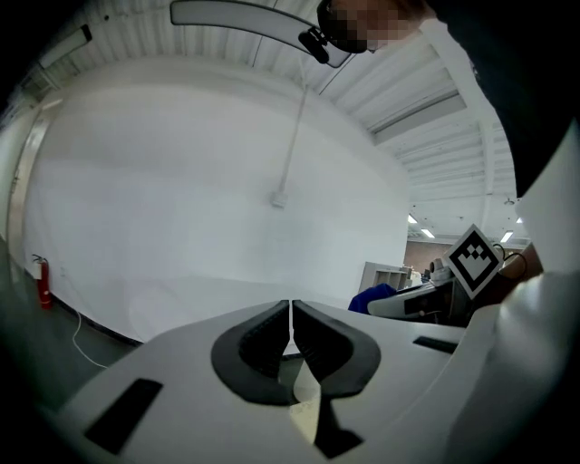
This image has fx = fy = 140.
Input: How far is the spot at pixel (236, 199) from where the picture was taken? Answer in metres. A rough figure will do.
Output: Roughly 0.79 m.
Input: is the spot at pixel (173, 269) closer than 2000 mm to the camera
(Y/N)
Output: Y.
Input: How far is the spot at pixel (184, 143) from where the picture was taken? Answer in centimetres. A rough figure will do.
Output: It's 64 cm away.
